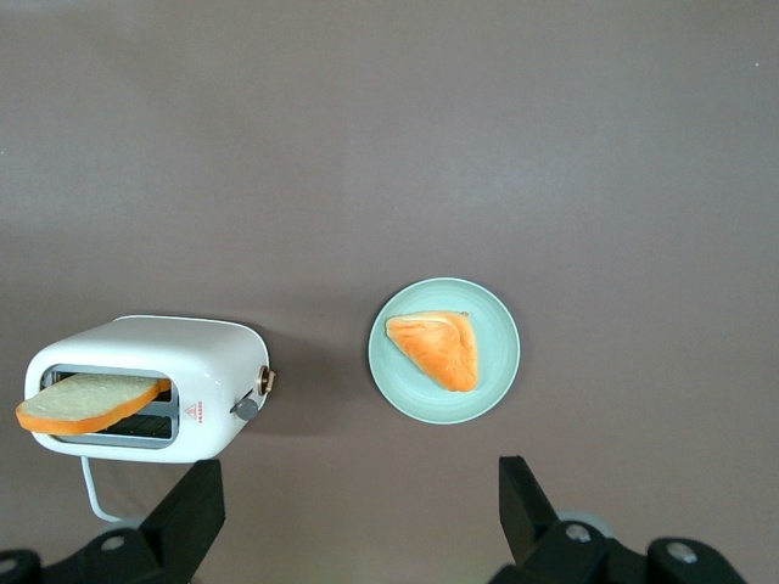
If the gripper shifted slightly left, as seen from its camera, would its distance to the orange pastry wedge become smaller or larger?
larger
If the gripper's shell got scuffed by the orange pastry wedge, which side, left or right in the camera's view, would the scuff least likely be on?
left
